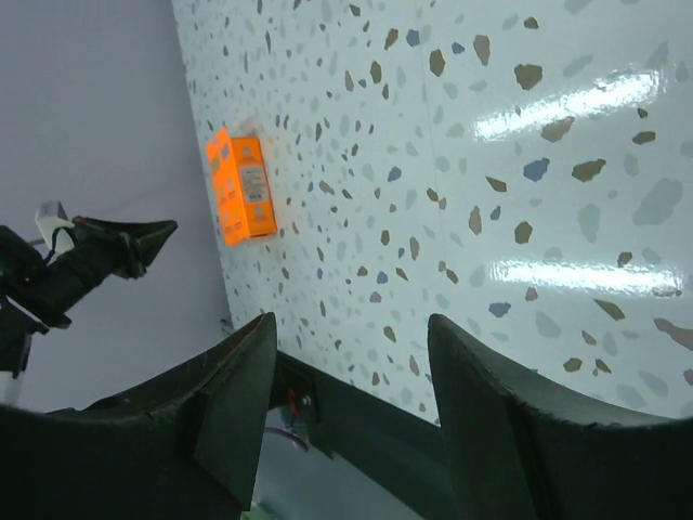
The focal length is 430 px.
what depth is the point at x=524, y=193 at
Around 27.5 cm.
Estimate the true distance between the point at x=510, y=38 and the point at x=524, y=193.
Somewhere around 9.6 cm.
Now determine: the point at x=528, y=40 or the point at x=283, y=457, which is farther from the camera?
The point at x=283, y=457, by depth.
